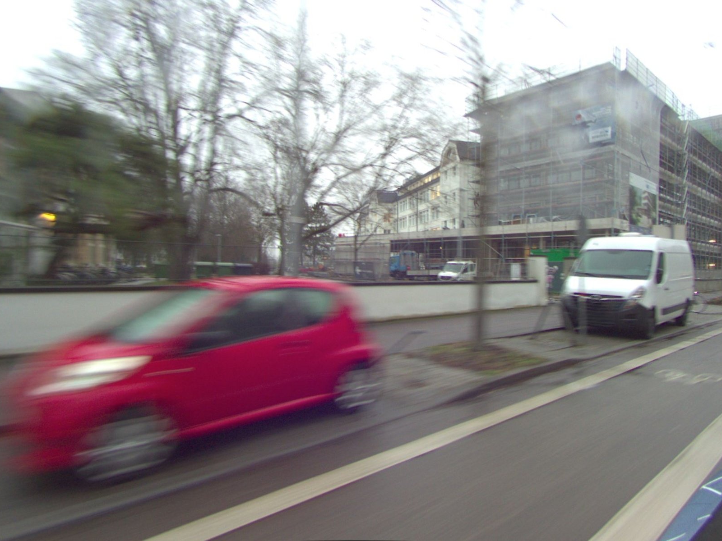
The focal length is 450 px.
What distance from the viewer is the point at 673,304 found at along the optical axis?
11.5 m

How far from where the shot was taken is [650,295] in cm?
1030

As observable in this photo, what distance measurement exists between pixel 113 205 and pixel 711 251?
79.5 meters

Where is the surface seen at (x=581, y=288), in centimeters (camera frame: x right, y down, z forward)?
(467, 37, 951)

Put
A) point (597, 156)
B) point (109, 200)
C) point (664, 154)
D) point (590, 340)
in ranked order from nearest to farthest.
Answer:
point (109, 200)
point (590, 340)
point (597, 156)
point (664, 154)

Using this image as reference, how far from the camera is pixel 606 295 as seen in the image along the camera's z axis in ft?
34.7

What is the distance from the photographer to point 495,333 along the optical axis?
10.0 metres

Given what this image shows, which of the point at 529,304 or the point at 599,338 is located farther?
the point at 529,304

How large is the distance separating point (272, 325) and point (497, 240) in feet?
169

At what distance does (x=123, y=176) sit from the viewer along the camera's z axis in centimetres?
1246

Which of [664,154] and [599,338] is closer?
[599,338]

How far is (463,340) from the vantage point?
343 inches

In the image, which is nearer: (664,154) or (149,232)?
(149,232)

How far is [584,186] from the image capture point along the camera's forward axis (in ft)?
145

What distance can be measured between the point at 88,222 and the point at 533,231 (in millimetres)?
46898

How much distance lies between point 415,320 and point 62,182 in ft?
29.9

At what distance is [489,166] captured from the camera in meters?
7.43

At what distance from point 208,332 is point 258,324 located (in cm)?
69

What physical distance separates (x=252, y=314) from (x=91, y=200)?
715cm

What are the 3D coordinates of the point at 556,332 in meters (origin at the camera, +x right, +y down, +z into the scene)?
(4.71, 1.43, 10.87)

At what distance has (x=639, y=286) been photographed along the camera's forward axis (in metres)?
10.3

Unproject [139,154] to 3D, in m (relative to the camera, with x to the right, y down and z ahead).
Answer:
(-6.49, -3.26, 13.02)

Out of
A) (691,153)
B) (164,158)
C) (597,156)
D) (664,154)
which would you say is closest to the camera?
(164,158)
